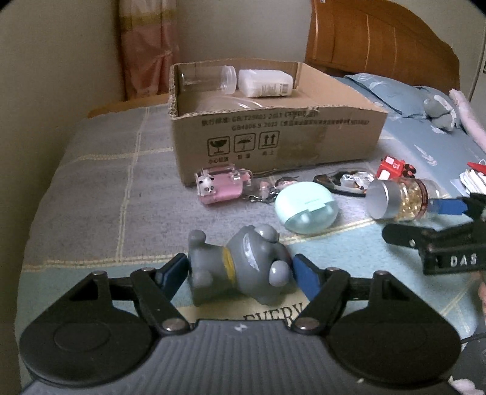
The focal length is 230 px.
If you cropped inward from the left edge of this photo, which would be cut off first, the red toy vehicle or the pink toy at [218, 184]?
the pink toy

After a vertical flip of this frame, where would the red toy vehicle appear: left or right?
right

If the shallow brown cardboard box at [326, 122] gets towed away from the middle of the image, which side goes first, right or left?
right

